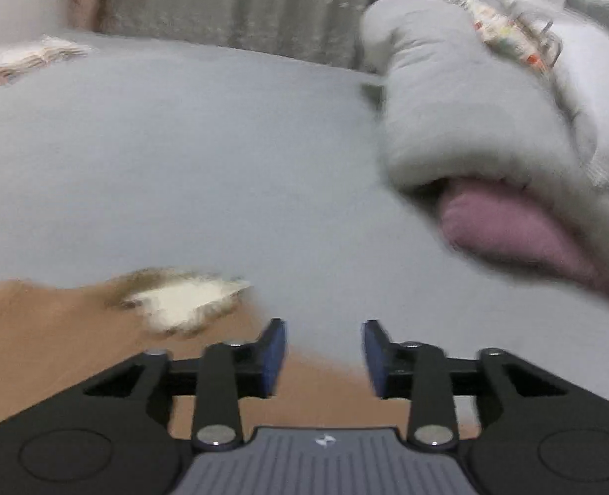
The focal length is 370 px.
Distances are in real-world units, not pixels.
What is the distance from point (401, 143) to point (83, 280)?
0.407 metres

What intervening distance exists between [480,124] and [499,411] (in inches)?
15.29

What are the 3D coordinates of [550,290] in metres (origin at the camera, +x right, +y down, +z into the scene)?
(0.292, 0.053, 0.368)

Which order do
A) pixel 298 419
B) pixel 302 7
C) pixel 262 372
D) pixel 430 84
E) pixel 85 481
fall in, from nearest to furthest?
pixel 85 481 < pixel 262 372 < pixel 298 419 < pixel 430 84 < pixel 302 7

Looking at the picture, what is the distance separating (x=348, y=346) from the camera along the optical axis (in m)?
0.267

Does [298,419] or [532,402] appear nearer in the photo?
[532,402]

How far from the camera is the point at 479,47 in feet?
1.439

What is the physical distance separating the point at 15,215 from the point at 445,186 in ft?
1.641

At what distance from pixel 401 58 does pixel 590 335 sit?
1.631 ft

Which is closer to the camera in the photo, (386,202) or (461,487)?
(461,487)

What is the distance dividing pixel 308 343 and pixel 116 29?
8.826ft

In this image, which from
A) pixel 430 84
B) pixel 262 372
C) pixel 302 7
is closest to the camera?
pixel 262 372

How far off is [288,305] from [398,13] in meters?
0.676

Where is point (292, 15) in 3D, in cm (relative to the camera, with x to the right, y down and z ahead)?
(-9.1, -139.1, 191.3)

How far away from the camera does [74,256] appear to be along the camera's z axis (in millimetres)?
277

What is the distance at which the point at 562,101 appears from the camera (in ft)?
1.250

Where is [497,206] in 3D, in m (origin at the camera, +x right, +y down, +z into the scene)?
(0.213, -0.045, 0.368)

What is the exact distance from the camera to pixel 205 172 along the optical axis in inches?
16.93

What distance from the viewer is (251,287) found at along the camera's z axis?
296 mm

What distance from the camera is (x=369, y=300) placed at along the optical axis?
312mm

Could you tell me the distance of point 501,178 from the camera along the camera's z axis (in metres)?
0.358

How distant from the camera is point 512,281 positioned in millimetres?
372
